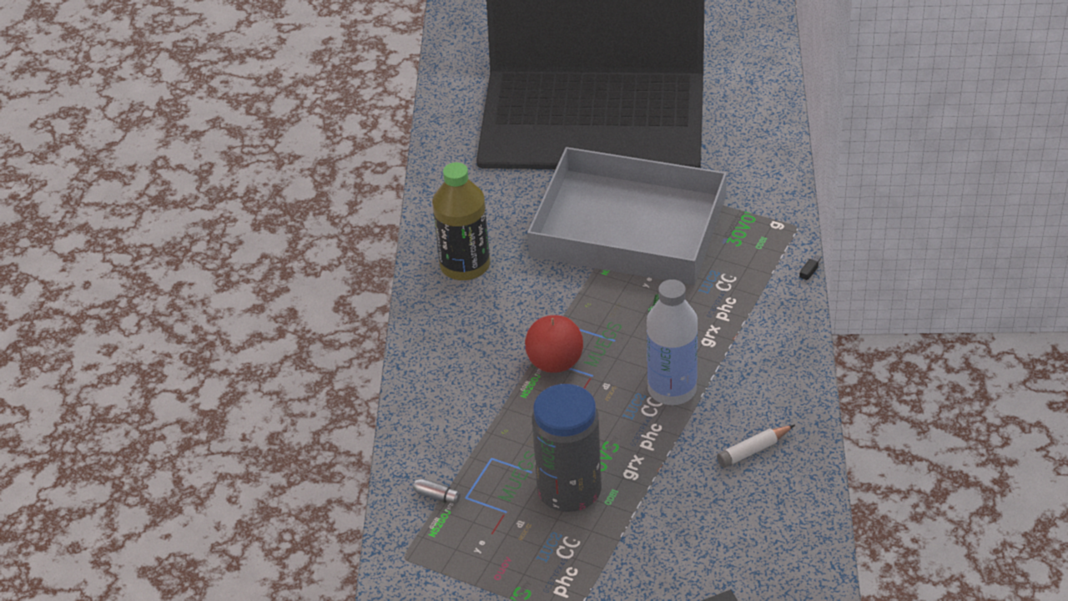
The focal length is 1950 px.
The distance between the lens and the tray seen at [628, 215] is 2.54m.
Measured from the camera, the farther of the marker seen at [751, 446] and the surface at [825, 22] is the surface at [825, 22].
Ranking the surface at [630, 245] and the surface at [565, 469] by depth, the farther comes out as the surface at [630, 245].
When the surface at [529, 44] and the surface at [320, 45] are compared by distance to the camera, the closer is the surface at [529, 44].
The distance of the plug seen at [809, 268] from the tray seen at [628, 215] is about 0.25m.
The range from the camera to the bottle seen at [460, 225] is 2.41m.
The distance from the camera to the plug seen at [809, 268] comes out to 2.44m.
